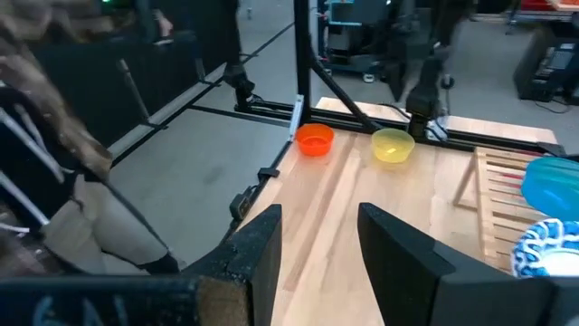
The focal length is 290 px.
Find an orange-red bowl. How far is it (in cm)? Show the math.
Pixel: (314, 135)
Edge pixels: (296, 139), (332, 139)
Size in the image = 332 - 296 = 36 px
Real size ~ 10.9 cm
Distance from the camera = focal length * real size / size in the image = 290 * 10.9 / 36 = 87.8 cm
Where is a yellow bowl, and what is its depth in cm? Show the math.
Pixel: (393, 141)
Edge pixels: (372, 145), (414, 145)
Size in the image = 414 - 372 = 42 px
Real size ~ 11.4 cm
Distance from the camera = focal length * real size / size in the image = 290 * 11.4 / 42 = 78.7 cm
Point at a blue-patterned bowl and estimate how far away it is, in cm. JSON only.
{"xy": [545, 252], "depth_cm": 38.2}
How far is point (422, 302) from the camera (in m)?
0.064
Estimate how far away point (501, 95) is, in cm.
253.5
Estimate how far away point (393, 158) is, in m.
0.810
